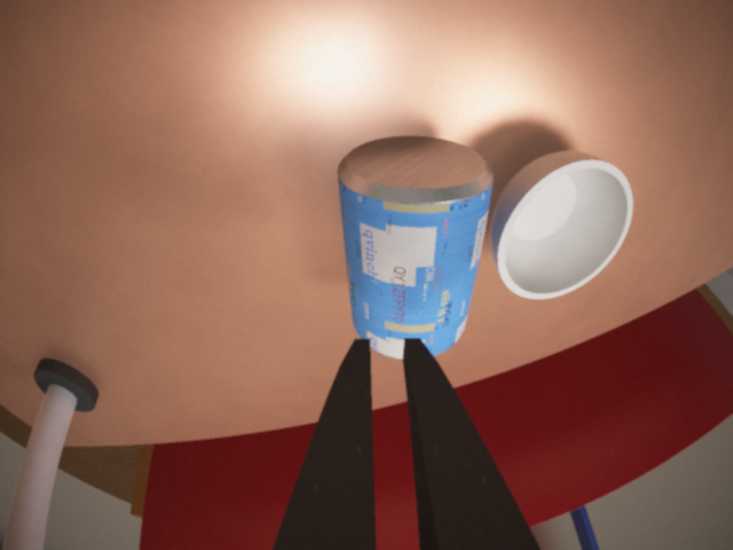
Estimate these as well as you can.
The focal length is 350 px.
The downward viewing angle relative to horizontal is 49 deg.
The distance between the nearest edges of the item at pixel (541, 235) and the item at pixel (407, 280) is 1.2 cm.
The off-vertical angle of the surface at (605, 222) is 17 deg.
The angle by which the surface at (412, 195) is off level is 47 deg.
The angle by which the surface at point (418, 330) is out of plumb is 84 deg.
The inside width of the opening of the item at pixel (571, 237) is 9.4 cm.
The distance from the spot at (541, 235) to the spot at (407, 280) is 13.7 cm.
